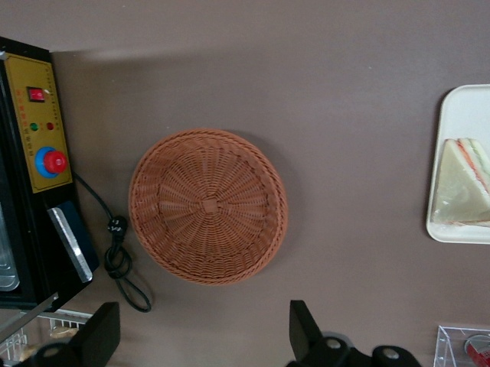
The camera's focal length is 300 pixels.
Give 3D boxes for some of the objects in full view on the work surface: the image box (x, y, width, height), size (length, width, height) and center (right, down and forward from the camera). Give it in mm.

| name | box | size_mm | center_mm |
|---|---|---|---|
| brown wicker basket | [129, 129, 159, 155] | [282, 279, 56] | [-68, 44, 556] |

